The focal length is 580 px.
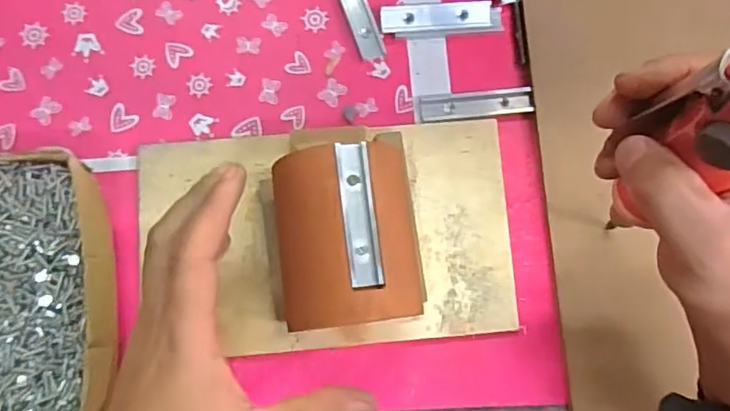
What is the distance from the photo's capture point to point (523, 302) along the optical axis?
1.281 ft

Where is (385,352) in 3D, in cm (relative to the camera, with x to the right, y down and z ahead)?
(1.3, 9.7, 38.1)

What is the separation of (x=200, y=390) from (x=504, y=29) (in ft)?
1.034

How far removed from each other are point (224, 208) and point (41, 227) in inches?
5.71

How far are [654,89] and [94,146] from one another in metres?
0.341

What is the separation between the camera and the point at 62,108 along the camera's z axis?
401mm

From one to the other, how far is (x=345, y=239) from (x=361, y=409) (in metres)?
0.087

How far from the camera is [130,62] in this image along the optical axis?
0.410 metres

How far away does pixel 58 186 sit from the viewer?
1.135 feet

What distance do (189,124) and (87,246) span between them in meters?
0.110

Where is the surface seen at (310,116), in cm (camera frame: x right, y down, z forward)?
(-3.8, -6.2, 41.0)

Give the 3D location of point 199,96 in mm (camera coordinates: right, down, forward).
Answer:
(-116, -77, 409)

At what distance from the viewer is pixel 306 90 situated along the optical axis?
41.3 cm

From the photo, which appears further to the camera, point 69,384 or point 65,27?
point 65,27

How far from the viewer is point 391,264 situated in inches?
12.49

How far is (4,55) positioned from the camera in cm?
40.4

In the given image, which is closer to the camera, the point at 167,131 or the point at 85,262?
the point at 85,262

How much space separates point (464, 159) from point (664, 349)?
174 mm

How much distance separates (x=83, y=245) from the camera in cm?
33.9

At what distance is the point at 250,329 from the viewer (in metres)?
0.373

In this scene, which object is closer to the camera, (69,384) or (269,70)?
(69,384)
